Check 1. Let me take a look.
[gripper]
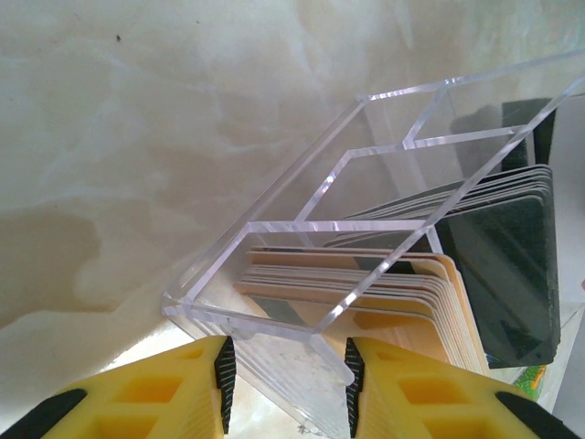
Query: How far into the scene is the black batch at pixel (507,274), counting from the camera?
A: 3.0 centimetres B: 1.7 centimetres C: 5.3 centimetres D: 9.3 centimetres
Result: D: 9.3 centimetres
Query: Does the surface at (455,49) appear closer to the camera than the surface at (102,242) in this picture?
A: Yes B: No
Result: B: No
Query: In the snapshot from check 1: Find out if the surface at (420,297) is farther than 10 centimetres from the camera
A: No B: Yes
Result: A: No
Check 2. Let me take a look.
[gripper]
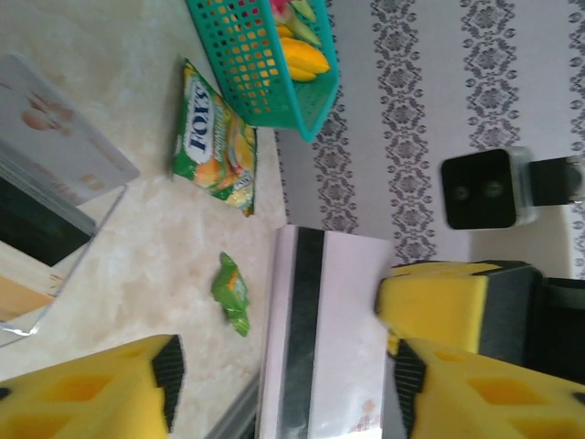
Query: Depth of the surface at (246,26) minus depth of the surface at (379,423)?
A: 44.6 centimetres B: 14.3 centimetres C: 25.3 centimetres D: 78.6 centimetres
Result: C: 25.3 centimetres
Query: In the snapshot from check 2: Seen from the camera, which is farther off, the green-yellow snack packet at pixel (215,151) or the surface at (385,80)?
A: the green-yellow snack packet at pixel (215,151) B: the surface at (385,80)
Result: B: the surface at (385,80)
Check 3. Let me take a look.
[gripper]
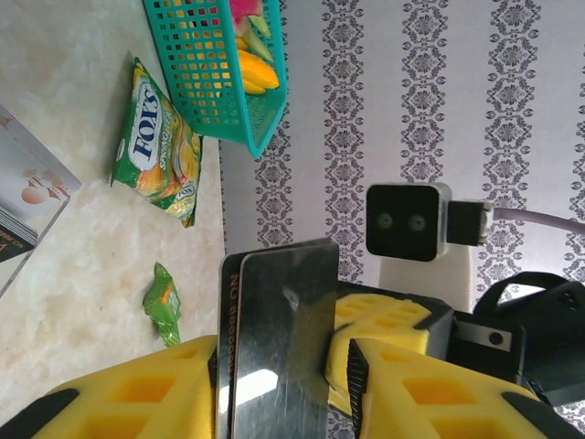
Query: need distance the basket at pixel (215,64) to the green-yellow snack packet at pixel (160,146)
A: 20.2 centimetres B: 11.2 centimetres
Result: B: 11.2 centimetres
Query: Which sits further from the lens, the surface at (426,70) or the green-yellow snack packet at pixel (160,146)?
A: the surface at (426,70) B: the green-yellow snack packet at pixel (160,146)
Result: A: the surface at (426,70)
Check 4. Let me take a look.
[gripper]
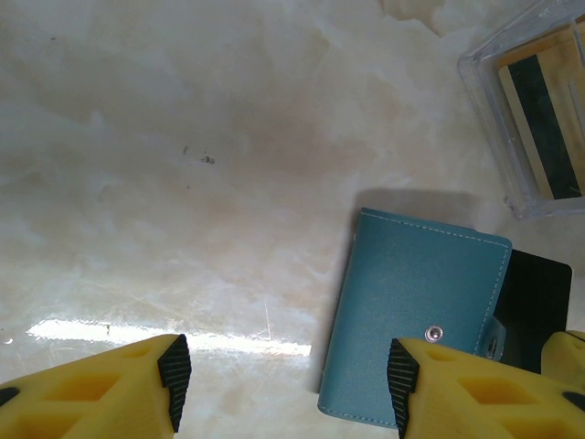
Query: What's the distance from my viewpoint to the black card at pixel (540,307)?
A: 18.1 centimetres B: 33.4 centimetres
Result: A: 18.1 centimetres
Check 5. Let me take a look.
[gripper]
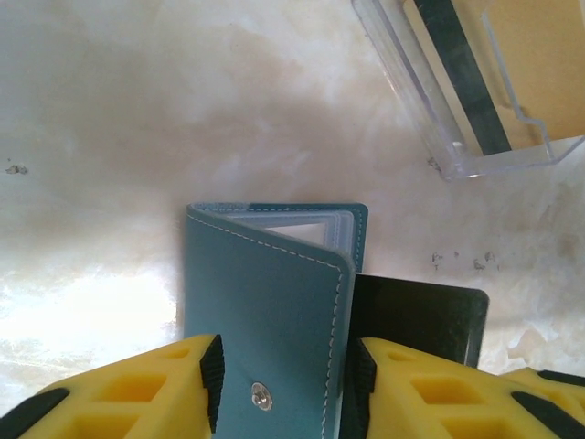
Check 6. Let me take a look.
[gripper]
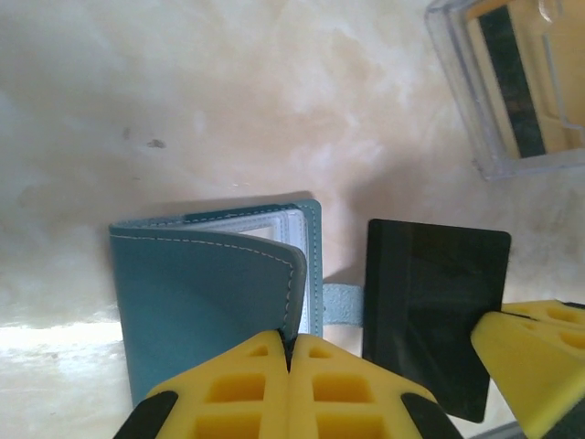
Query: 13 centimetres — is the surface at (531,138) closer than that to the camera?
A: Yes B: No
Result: B: No
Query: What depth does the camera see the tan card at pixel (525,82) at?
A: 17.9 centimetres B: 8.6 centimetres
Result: A: 17.9 centimetres
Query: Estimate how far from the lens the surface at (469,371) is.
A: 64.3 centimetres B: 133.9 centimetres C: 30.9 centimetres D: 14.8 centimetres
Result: D: 14.8 centimetres
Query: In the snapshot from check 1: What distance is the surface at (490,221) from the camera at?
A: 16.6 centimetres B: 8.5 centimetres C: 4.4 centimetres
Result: B: 8.5 centimetres
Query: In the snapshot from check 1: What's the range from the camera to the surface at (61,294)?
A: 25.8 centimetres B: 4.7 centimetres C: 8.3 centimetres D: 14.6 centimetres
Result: C: 8.3 centimetres
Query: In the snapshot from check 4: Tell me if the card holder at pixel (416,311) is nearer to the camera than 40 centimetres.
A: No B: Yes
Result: B: Yes
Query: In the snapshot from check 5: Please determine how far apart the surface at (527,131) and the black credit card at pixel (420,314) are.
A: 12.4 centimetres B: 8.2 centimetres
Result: A: 12.4 centimetres
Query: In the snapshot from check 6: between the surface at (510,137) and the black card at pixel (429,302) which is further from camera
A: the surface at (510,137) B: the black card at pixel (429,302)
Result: A: the surface at (510,137)
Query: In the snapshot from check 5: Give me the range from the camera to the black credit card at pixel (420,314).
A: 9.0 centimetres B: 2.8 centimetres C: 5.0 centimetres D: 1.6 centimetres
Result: A: 9.0 centimetres
